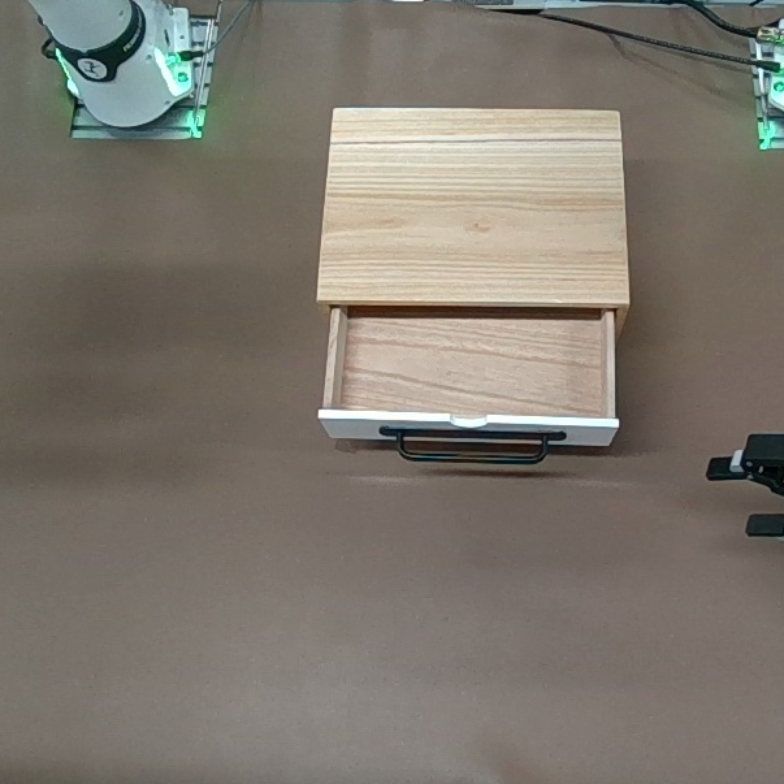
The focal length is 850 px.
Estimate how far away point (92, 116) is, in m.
1.27
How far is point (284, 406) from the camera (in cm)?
112.9
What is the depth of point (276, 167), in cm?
125.1
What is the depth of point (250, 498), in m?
1.09
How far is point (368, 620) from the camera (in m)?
1.04
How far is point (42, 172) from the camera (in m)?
1.25
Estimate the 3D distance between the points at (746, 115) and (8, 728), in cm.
129.6
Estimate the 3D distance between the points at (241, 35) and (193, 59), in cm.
8.5
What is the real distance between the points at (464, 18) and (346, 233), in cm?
56.6
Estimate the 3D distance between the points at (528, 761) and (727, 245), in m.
0.74
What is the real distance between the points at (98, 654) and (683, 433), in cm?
78.0
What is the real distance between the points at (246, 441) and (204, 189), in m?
0.40
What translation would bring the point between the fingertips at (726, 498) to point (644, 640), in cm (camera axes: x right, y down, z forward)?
-3.0, 19.2, 23.4
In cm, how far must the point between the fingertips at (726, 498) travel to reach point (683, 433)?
32.6
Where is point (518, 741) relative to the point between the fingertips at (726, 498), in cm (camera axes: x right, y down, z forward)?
-18.5, 30.1, 19.5
